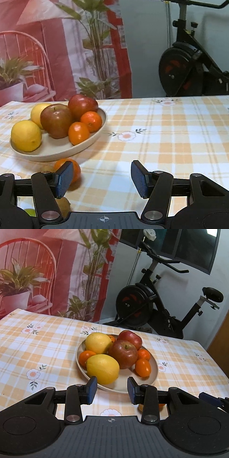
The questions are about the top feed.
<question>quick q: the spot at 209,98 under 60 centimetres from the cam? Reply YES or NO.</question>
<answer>YES.</answer>
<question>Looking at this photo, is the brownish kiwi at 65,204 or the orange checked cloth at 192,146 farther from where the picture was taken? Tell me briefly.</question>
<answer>My answer is the orange checked cloth.</answer>
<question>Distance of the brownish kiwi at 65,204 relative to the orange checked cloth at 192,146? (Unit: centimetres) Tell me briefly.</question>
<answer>It comes to 19.8 centimetres.</answer>
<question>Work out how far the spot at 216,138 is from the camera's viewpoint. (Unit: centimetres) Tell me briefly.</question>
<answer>That's 25.4 centimetres.</answer>
